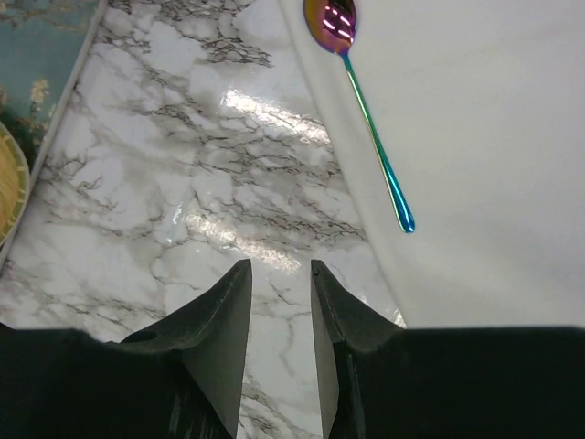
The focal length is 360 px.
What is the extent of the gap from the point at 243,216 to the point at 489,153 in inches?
8.31

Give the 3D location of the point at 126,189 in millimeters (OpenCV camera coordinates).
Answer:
(-170, -32, 360)

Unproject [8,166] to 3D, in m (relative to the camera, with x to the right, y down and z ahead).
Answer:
(-0.296, -0.056, 0.367)

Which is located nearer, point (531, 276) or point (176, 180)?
point (531, 276)

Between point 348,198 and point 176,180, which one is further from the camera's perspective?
point 176,180

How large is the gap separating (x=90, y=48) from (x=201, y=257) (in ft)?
0.773

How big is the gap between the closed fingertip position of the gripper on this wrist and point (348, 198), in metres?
0.170

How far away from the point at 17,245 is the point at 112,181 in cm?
15.2

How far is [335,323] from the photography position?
0.270ft

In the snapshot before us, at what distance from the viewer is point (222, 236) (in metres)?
0.339

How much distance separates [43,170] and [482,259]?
44.1cm

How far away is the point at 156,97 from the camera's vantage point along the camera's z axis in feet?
1.118

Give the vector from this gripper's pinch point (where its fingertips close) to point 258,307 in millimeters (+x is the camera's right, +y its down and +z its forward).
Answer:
(-29, 61, 189)

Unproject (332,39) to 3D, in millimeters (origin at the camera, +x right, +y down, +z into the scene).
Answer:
(30, -144, 283)

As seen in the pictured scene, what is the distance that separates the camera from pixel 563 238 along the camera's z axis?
0.881 feet

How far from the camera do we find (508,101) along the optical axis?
0.267 metres

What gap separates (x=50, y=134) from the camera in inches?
14.34

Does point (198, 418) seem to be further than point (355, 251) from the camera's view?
No

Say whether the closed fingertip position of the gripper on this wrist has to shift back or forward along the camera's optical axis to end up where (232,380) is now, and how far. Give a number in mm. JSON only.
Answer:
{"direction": "back", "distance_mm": 45}

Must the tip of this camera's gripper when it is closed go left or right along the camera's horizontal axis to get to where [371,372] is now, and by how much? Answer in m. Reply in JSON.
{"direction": "right", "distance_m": 0.016}

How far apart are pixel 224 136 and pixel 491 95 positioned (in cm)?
22.2

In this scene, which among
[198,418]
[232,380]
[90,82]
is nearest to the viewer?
[198,418]

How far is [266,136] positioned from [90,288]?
0.835 ft

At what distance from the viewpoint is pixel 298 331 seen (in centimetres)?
33.0

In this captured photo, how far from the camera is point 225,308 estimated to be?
0.308 feet

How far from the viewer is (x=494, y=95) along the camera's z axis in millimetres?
269

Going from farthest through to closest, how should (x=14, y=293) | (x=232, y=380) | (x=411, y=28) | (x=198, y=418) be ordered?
1. (x=14, y=293)
2. (x=411, y=28)
3. (x=232, y=380)
4. (x=198, y=418)
